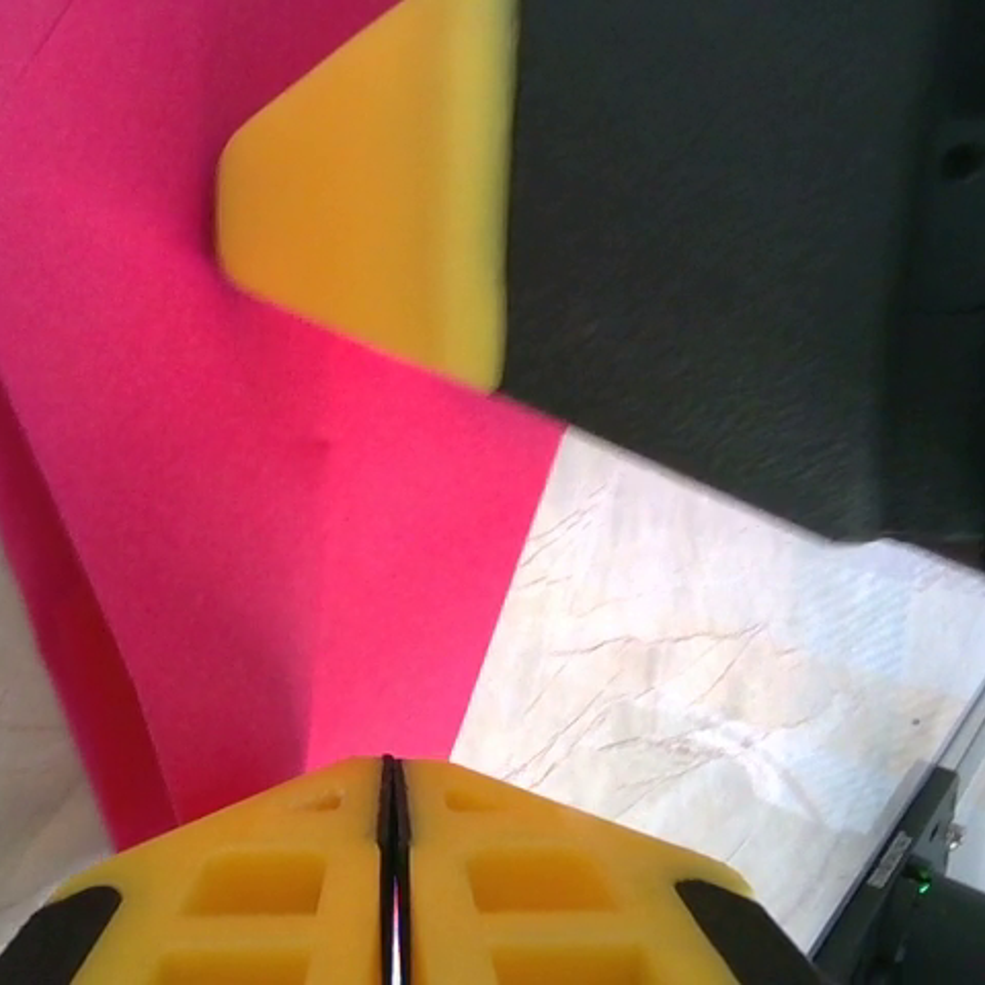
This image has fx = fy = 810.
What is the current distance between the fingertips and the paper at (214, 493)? 4.1cm from the fingertips.
